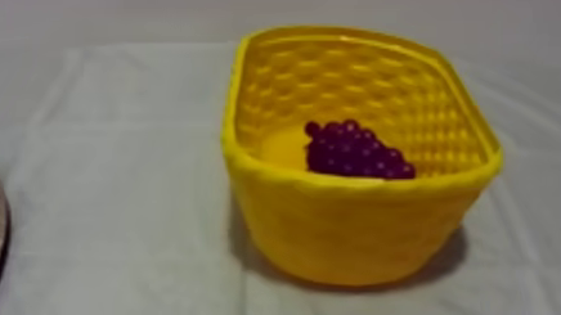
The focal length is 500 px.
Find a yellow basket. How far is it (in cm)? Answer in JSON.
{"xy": [346, 230], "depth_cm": 28.3}
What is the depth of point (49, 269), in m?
0.320
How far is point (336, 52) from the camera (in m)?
0.407
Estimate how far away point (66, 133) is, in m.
0.434
